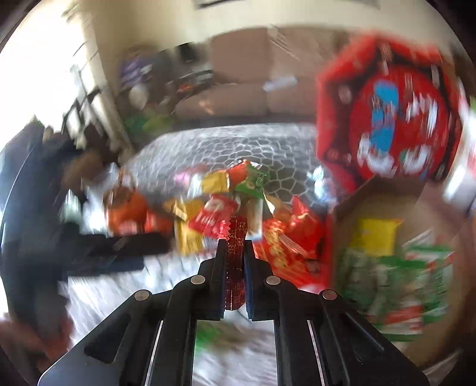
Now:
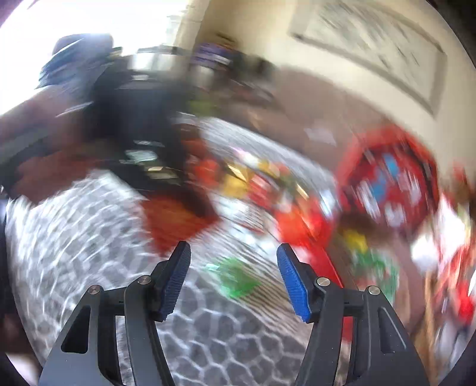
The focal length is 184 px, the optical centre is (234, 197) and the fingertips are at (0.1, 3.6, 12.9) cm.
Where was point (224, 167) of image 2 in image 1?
[169, 214]
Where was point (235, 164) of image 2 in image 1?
[180, 203]
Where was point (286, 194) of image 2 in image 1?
[256, 206]
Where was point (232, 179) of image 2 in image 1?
[182, 227]
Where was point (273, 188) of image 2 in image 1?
[234, 210]
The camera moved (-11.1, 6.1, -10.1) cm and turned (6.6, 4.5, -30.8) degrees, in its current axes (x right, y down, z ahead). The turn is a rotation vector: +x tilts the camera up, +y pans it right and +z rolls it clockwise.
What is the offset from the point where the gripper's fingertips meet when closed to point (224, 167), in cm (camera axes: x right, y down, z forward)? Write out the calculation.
Match in image 1: (169, 214)
Lens distortion: small
Corrected for the turn = (169, 214) rotated by (-6.6, -4.5, 30.8) degrees = (147, 194)
Disparity in x = 147 − 224 = -77 px
Pixels from centre = 147 − 234 = -87 px
Depth = (focal length × move right − pixels from centre × move ahead) / disparity = (184 × (-11.1) − (-87) × (-10.1)) / (-77) = (-2042.4 − 878.7) / (-77) = -2921.1 / (-77) = 37.9 cm
Right of the camera = (x − centre x) × depth / focal length = (224 − 234) × 37.9 / 184 = -2.1 cm
Down from the camera = (y − centre y) × depth / focal length = (167 − 197) × 37.9 / 184 = -6.2 cm
From the fingertips = (right, down, depth) − fingertips = (-2.1, -6.2, 37.9) − (0.1, 3.6, 12.9) = (-2.2, -9.8, 25.0) cm
Between the fingers? no
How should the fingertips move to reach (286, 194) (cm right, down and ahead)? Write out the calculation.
Match in image 1: (256, 206)
Lens distortion: small
Corrected for the turn = (256, 206) rotated by (-6.6, -4.5, 30.8) degrees = (229, 233)
Disparity in x = 229 − 286 = -57 px
Pixels from centre = 229 − 234 = -5 px
Depth = (focal length × move right − pixels from centre × move ahead) / disparity = (184 × (-11.1) − (-5) × (-10.1)) / (-57) = (-2042.4 − 50.5) / (-57) = -2092.9 / (-57) = 36.7 cm
Right of the camera ≈ 10.7 cm
Down from the camera ≈ -0.6 cm
From the fingertips = (right, down, depth) − fingertips = (10.7, -0.6, 36.7) − (0.1, 3.6, 12.9) = (10.6, -4.2, 23.8) cm
Between the fingers? no
